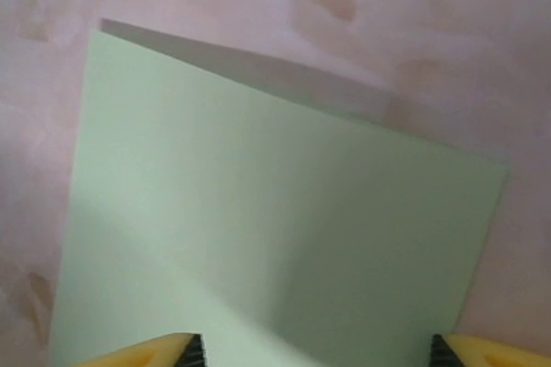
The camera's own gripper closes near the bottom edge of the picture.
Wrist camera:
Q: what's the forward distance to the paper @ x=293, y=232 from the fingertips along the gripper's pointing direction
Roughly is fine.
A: It's 2 centimetres.
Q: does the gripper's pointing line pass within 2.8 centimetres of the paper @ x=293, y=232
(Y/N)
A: Y
